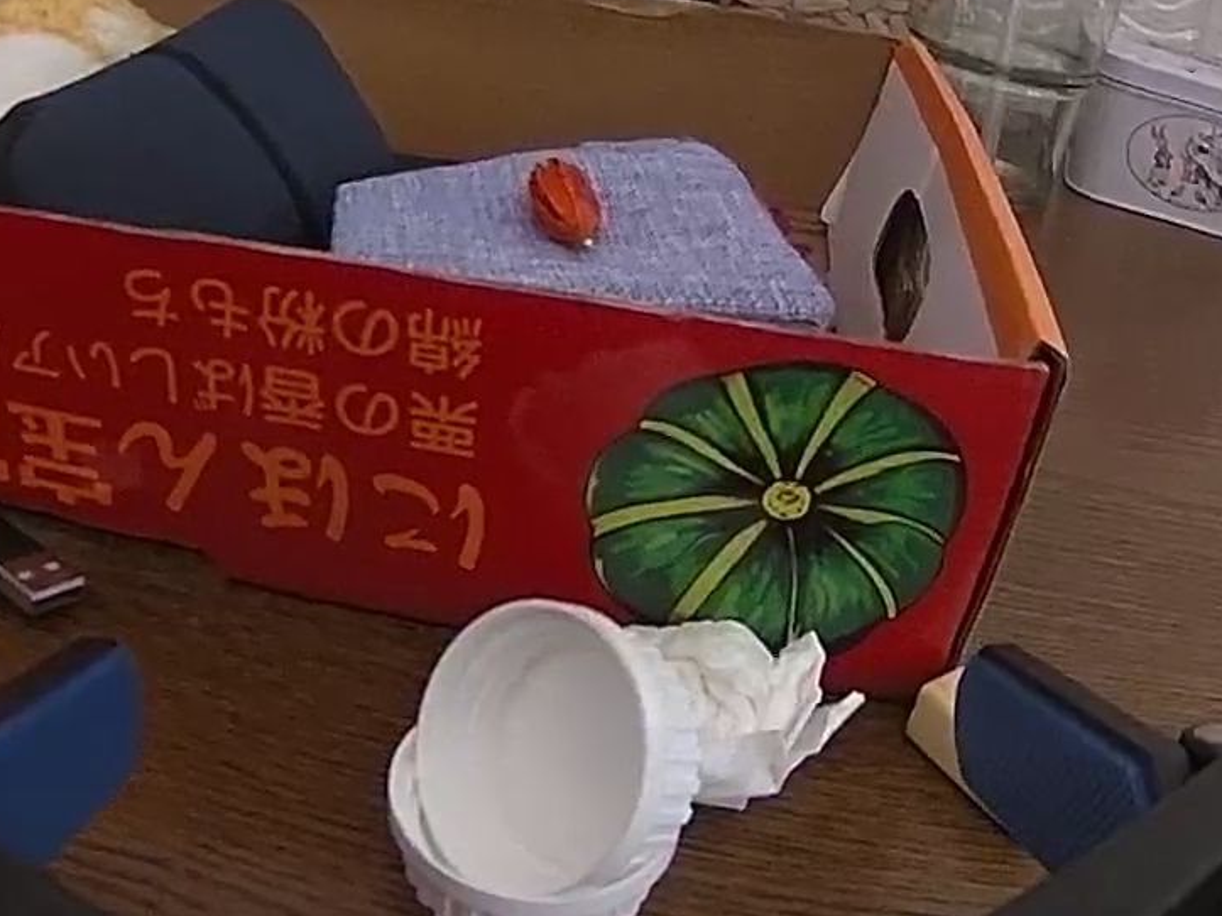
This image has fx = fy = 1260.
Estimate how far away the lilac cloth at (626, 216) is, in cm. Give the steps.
True span: about 9.2 cm
Endpoints: (369, 180), (787, 240)
Span in pixels = sqrt((787 - 369)^2 + (240 - 180)^2) = 422 px
Distance from the camera = focal length * true span / span in pixels = 1260 * 9.2 / 422 = 27.5 cm
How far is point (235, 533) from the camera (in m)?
0.217
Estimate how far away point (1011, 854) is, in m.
0.184
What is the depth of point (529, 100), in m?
0.405
